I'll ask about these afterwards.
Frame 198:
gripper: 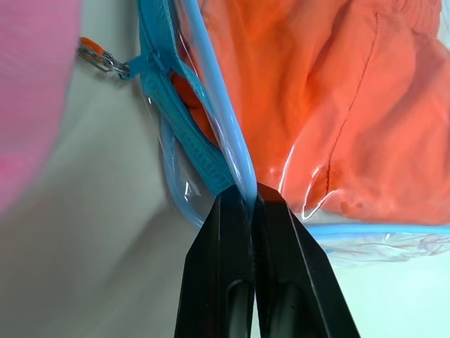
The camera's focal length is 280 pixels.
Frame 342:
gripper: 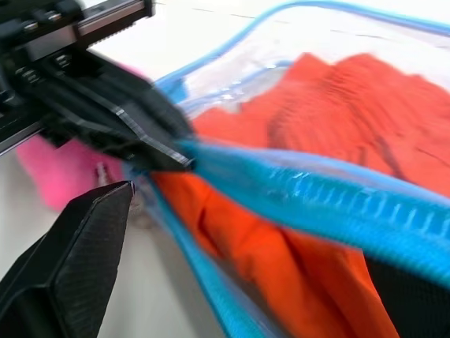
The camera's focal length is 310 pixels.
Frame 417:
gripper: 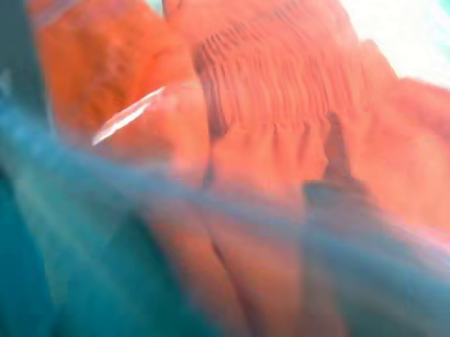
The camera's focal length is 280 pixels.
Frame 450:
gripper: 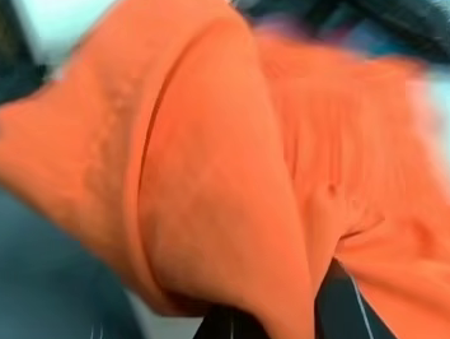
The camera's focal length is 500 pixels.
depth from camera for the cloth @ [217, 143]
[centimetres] 7.4
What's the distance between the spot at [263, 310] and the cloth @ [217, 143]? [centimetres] 2.5
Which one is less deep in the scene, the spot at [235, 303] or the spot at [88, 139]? spot at [235, 303]
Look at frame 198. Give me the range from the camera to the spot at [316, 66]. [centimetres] 13.1
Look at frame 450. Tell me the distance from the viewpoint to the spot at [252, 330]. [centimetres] 6.4
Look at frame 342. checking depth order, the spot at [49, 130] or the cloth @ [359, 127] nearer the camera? spot at [49, 130]
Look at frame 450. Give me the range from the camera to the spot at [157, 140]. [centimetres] 7.9
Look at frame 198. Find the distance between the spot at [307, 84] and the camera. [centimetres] 12.7
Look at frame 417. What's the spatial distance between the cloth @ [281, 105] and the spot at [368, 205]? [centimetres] 5.1
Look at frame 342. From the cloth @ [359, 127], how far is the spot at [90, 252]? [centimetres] 16.0
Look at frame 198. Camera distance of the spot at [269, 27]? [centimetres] 12.3
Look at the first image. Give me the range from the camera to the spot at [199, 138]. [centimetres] 10.4
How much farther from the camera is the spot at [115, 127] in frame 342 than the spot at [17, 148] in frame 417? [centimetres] 4.0
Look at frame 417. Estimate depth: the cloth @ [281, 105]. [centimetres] 11.0
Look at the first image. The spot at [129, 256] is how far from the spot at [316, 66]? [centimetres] 11.6
